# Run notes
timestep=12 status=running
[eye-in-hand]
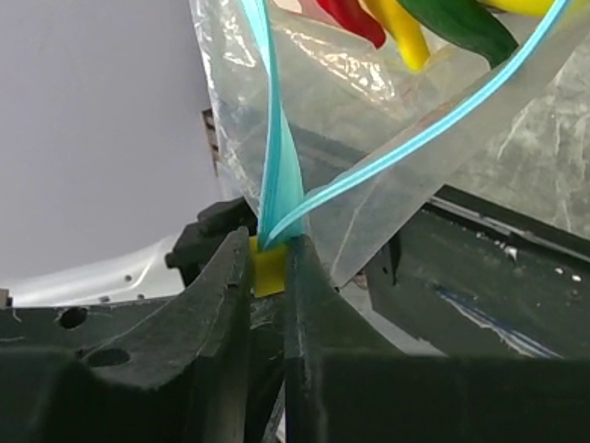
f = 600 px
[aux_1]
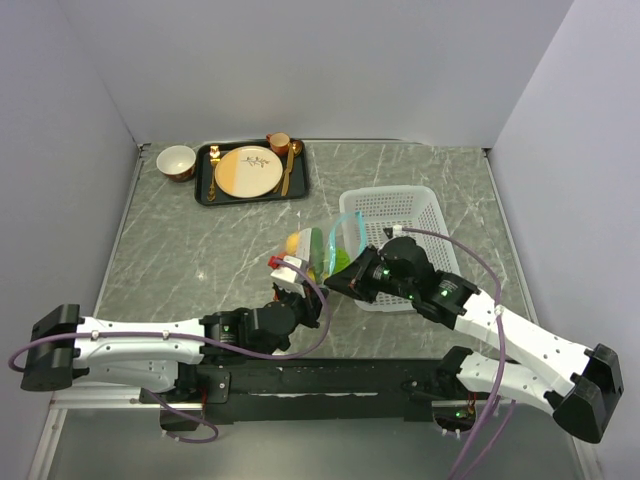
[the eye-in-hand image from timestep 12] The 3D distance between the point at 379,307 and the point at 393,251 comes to 80 millimetres.
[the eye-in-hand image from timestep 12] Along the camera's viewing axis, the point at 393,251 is 480 millimetres out.
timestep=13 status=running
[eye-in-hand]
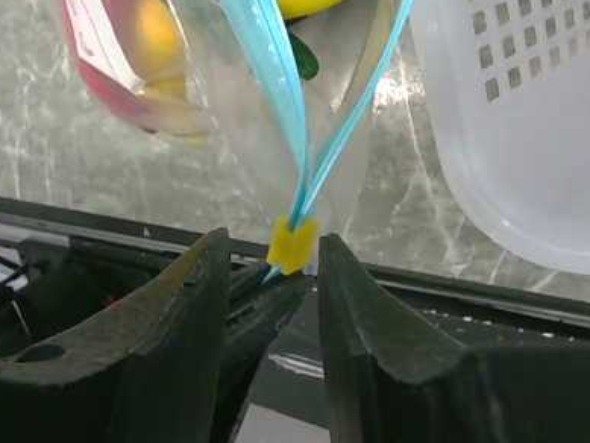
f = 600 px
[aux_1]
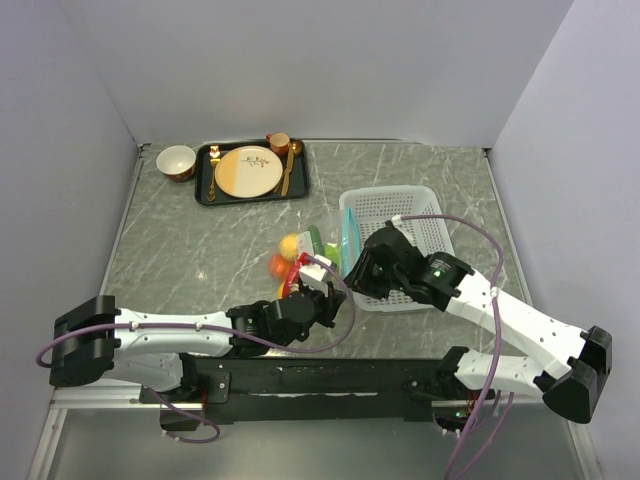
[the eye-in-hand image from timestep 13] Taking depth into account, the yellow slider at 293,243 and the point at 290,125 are 32 millimetres apart.
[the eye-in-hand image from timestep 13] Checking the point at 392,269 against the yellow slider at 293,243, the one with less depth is the yellow slider at 293,243.
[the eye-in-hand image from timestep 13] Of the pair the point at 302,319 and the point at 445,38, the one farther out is the point at 302,319.
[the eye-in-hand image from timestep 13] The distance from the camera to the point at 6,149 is 542 millimetres.
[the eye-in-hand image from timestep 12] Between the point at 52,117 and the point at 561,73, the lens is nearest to the point at 561,73.
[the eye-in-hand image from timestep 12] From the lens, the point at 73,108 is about 691 millimetres away.
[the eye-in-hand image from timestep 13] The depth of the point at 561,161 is 190 millimetres.
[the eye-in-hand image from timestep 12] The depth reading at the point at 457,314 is 434 millimetres.
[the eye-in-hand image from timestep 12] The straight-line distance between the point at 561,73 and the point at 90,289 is 358 millimetres.
